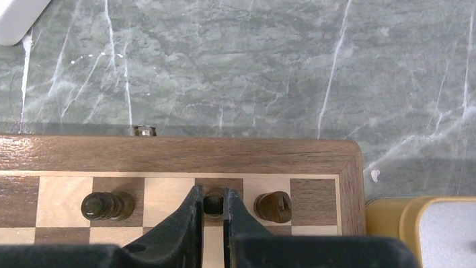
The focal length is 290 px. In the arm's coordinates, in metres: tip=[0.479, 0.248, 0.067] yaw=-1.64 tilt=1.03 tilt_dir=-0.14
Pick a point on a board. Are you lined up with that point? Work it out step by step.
Board: at (17, 180)
Where the gripper would land, going straight down: (216, 197)
Error right in the image ≈ -0.117 m
Error up in the image ≈ 0.011 m
Image right, in the arm's axes = (cos(yaw), sin(yaw)) = (cos(-1.64), sin(-1.64)) = (-0.069, -0.998)
Image up, in the arm's axes = (-sin(yaw), cos(yaw)) = (0.998, -0.069)
Move = error right × image right + error up × image up = -0.117 × (-0.069, -0.998) + 0.011 × (0.998, -0.069) = (0.019, 0.116) m
Goal = tip + move = (0.479, 0.248) + (0.019, 0.116) = (0.498, 0.364) m
Distance to move = √(0.019² + 0.116²) = 0.118 m
Lined up (within 0.02 m)? 0.118 ≥ 0.02, so no
